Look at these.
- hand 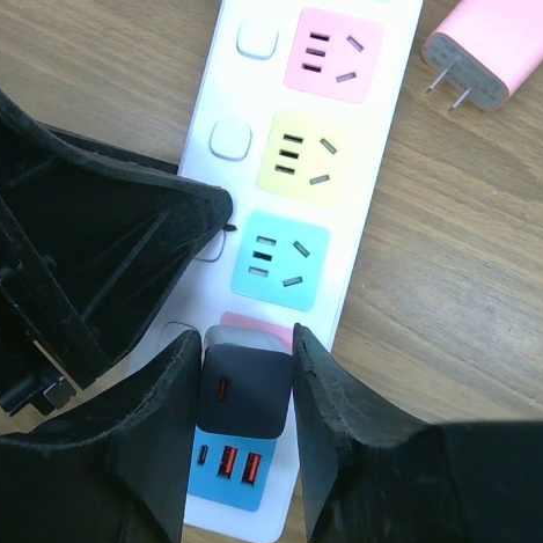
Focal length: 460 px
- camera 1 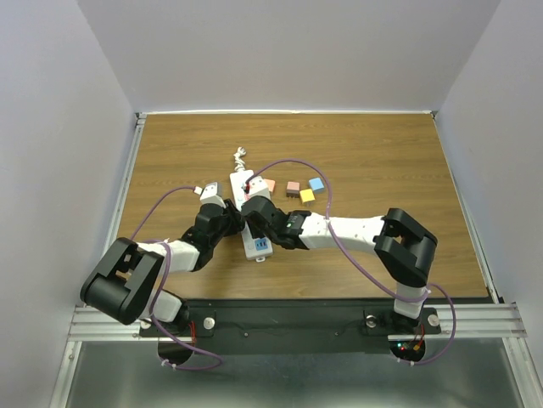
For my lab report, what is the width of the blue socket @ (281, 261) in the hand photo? 3.4 centimeters
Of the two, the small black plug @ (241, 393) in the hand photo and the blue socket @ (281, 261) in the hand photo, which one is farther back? the blue socket
